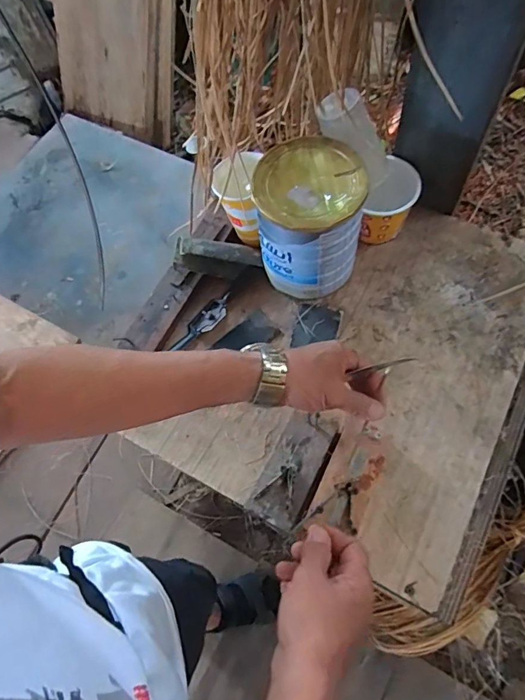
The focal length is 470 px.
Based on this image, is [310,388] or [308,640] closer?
[308,640]

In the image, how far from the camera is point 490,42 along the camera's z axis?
42.6cm

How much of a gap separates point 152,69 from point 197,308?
1537 millimetres

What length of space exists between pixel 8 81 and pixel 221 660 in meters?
2.40

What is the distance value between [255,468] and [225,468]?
0.04 meters

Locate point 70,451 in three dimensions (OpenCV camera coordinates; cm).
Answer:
(-57.2, 30.0, 138.7)

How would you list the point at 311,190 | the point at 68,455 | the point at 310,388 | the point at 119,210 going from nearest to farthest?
the point at 310,388 → the point at 311,190 → the point at 68,455 → the point at 119,210

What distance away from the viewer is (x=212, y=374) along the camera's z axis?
1.360 ft

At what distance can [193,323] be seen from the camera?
63.4 cm

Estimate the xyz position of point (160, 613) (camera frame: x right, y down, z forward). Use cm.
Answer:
(-10.2, 26.2, 47.2)

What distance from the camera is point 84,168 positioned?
1.75 meters

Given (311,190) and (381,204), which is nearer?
(311,190)

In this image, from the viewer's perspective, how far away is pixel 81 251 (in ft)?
5.26

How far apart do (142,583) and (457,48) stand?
0.62 m

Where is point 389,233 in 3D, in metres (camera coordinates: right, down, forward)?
(0.171, -0.158, 0.630)

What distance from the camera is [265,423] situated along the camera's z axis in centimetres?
57.5

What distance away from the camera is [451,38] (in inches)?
17.33

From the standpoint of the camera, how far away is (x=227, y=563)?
1.27 meters

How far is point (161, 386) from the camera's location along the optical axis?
0.41 m

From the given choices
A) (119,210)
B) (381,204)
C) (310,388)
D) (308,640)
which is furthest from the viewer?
(119,210)

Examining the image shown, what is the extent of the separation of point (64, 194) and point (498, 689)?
1.96m

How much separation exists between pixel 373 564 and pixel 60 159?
182.6cm

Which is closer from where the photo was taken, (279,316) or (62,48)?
(279,316)
